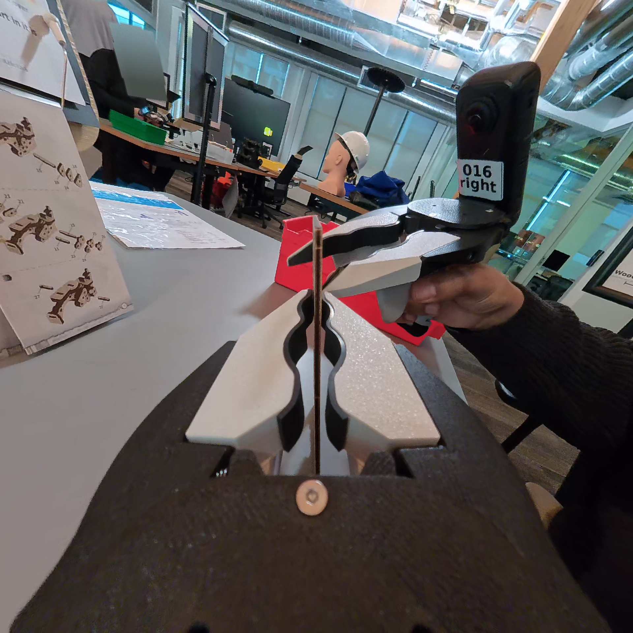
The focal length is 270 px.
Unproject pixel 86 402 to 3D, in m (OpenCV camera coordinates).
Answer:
(-0.154, 0.057, 0.177)

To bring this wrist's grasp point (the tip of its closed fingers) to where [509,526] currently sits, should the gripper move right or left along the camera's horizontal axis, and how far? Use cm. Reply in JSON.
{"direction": "right", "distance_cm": 3.6}

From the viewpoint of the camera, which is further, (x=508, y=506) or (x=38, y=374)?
(x=38, y=374)

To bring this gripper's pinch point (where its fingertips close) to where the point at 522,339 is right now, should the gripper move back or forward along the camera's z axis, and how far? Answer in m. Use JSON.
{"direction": "forward", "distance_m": 0.089}

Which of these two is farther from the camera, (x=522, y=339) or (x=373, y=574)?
(x=522, y=339)

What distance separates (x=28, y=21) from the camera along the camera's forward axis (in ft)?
0.66

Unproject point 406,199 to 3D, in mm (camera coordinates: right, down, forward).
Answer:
(552, -720, 1631)

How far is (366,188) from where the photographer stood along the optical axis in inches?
61.78

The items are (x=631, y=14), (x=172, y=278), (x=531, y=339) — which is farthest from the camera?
(x=631, y=14)

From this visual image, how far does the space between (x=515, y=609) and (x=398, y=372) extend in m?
0.05

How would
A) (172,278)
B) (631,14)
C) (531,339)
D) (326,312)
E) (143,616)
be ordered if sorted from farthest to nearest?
(631,14) > (172,278) > (531,339) > (326,312) > (143,616)

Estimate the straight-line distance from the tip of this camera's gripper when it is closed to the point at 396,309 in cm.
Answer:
7.4

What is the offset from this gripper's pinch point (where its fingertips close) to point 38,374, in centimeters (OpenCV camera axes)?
(-19.0, 5.4, 2.9)

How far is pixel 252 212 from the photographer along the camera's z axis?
4106mm

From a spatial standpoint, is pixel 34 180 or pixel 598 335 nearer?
pixel 34 180

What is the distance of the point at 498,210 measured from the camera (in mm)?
200

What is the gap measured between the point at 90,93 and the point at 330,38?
18.876ft

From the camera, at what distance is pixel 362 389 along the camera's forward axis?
7.7 cm

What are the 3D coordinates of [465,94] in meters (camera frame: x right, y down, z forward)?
(0.098, -0.147, 0.175)

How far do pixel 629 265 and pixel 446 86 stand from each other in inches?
206.00

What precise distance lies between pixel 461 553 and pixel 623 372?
1.004 ft

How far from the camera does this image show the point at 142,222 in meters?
0.47

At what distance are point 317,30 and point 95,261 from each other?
5.91 metres

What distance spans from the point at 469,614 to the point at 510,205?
0.24 m

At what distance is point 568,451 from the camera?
1.64m

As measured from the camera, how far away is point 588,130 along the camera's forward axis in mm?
3190

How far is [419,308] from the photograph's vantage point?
23.3 cm
